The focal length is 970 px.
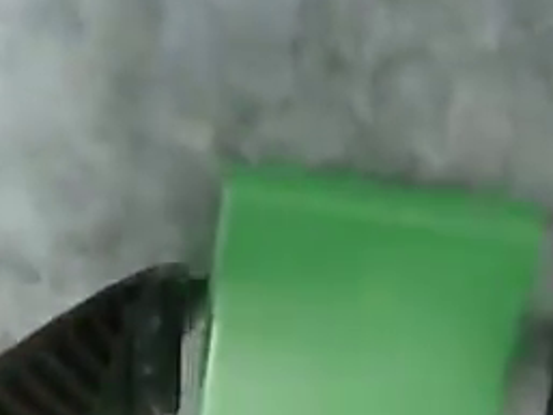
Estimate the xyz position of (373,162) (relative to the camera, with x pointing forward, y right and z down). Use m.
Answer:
(0.119, 0.012, -0.005)

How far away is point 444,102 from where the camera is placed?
0.115 meters

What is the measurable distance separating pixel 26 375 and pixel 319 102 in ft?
0.148

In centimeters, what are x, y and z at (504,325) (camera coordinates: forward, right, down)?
(12.2, 2.7, 1.4)

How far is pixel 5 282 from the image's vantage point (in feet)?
0.411

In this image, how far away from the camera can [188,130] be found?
11.7 cm

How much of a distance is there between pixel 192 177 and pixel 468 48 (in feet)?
0.119

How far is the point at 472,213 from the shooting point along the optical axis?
0.118m

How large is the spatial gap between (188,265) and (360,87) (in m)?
0.032

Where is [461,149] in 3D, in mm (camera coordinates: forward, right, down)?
(118, 22, -7)

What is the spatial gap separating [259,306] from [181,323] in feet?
0.035

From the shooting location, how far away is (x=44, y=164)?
0.119m

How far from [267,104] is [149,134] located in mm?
15

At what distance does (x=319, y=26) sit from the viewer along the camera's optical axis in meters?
0.111

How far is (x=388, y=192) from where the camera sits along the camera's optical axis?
119 mm

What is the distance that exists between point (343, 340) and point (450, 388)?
0.048ft

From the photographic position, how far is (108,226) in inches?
4.81

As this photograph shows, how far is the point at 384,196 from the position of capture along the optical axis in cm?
11.8
